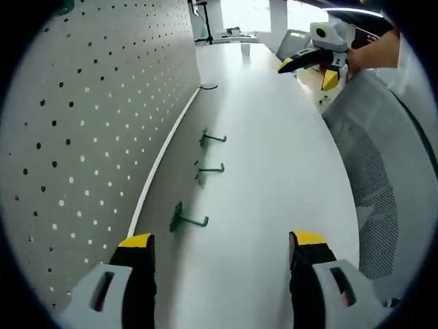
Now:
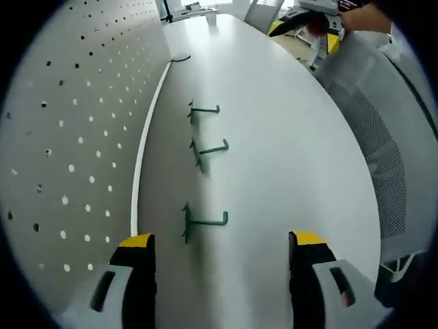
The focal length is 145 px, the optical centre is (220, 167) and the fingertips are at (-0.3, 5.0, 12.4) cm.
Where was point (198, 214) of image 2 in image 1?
[187, 214]
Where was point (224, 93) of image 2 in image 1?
[235, 125]
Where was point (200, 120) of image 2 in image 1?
[209, 145]
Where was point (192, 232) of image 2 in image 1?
[179, 226]
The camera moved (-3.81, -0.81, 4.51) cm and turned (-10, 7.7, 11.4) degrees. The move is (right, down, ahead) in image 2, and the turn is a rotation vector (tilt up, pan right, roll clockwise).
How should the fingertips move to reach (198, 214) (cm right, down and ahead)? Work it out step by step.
Match in image 1: (187, 214)
Lens distortion: small
Corrected for the turn = (187, 214) rotated by (10, -7.7, -11.4) degrees = (175, 196)
Parallax in x = 175 - 198 = -23 px
Pixels from centre = 175 - 220 = -45 px
Depth = (focal length * move right - pixels from centre * move ahead) / parallax = (145 * (-3.81) - (-45) * 4.51) / (-23) = (-552.45 - (-202.95)) / (-23) = -349.5 / (-23) = 15.2 cm
Right of the camera ≈ -2.4 cm
Down from the camera ≈ 5.1 cm
From the fingertips = (right, down, depth) - fingertips = (-2.4, 5.1, 15.2) - (-0.3, 5.0, 12.4) = (-2.1, 0.1, 2.8) cm
Would the fingertips close on that exact spot? no
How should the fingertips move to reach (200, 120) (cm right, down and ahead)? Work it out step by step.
Match in image 1: (209, 145)
Lens distortion: small
Corrected for the turn = (209, 145) rotated by (10, -7.7, -11.4) degrees = (181, 122)
Parallax in x = 181 - 200 = -19 px
Pixels from centre = 181 - 220 = -39 px
Depth = (focal length * move right - pixels from centre * move ahead) / parallax = (145 * (-3.81) - (-39) * 4.51) / (-19) = (-552.45 - (-175.89)) / (-19) = -376.56 / (-19) = 19.8 cm
Right of the camera ≈ -2.8 cm
Down from the camera ≈ -6.7 cm
From the fingertips = (right, down, depth) - fingertips = (-2.8, -6.7, 19.8) - (-0.3, 5.0, 12.4) = (-2.5, -11.7, 7.4) cm
Would the fingertips close on that exact spot? no
